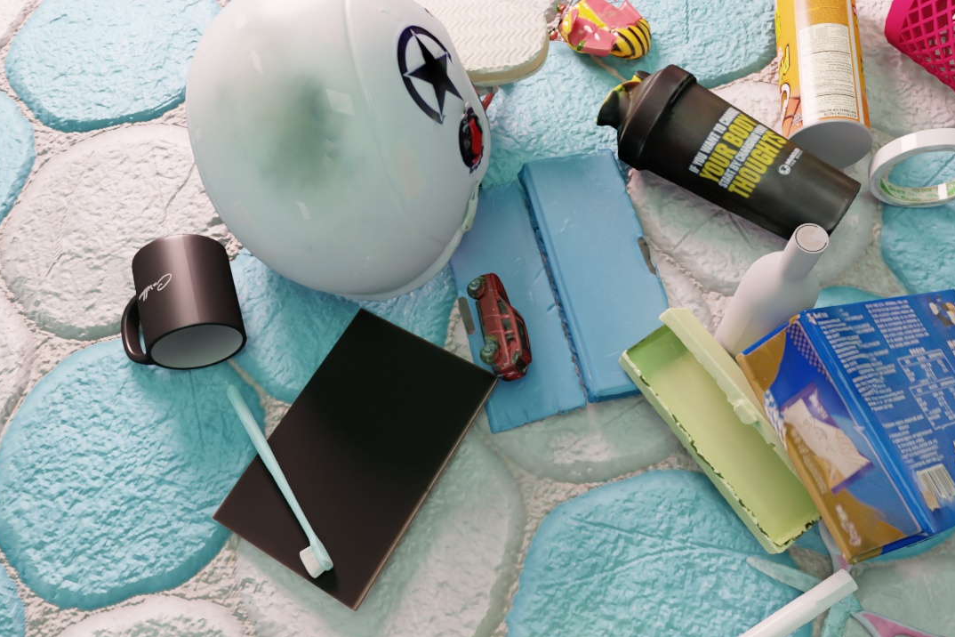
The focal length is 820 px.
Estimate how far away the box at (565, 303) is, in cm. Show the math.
Opposite edges: (529, 162), (597, 402)
Physical span across the line of sight: about 21.3 cm
Apparent span = sqrt((597 - 529)^2 + (402 - 162)^2) = 249 px
Distance = focal length * physical span / apparent span = 820 * 21.3 / 249 = 70.1 cm
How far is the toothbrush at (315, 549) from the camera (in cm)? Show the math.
Opposite edges: (228, 385), (322, 573)
Physical span across the line of sight: about 16.5 cm
Apparent span = sqrt((322 - 228)^2 + (573 - 385)^2) = 210 px
Distance = focal length * physical span / apparent span = 820 * 16.5 / 210 = 64.4 cm
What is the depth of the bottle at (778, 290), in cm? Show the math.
Opposite edges: (713, 334), (828, 242)
Physical span across the line of sight: about 10.7 cm
Apparent span = sqrt((828 - 713)^2 + (334 - 242)^2) = 147 px
Distance = focal length * physical span / apparent span = 820 * 10.7 / 147 = 59.7 cm
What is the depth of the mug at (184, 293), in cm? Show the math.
Opposite edges: (184, 234), (184, 369)
Physical span across the line of sight: about 11.4 cm
Apparent span = 369 - 234 = 135 px
Distance = focal length * physical span / apparent span = 820 * 11.4 / 135 = 69.2 cm
